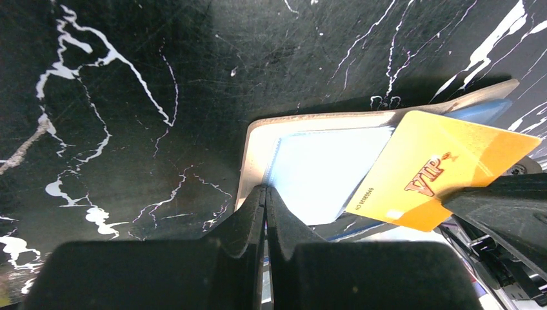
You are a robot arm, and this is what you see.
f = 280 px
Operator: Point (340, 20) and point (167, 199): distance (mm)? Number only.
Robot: 101
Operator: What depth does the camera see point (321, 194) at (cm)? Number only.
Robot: 15.4
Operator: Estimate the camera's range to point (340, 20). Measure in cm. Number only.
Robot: 8.0
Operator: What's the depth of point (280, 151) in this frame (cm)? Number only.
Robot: 11.9
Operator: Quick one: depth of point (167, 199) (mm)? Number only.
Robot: 128
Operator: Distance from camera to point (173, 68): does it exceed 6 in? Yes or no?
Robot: No
